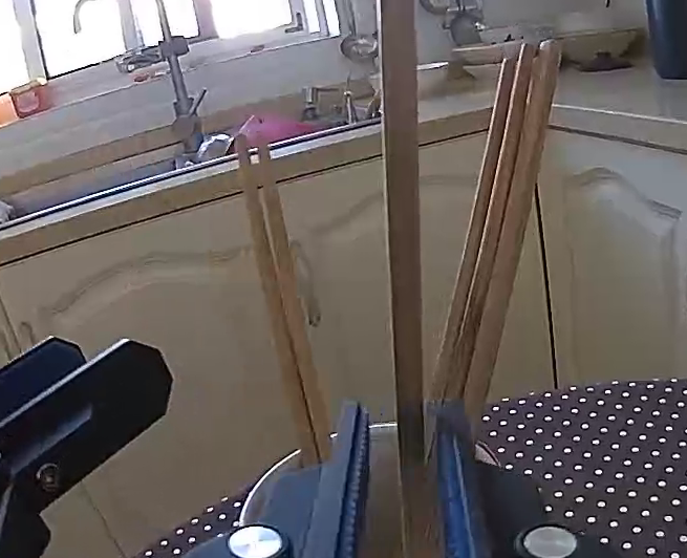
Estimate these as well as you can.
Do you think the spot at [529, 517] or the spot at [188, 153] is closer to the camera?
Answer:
spot at [529, 517]
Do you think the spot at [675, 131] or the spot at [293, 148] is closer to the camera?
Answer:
spot at [675, 131]
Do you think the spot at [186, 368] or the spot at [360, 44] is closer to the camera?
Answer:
spot at [186, 368]
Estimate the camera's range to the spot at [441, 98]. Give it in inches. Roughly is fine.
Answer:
45
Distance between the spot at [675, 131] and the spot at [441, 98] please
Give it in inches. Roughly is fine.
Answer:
22
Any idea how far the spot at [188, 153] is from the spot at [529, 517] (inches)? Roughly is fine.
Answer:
49
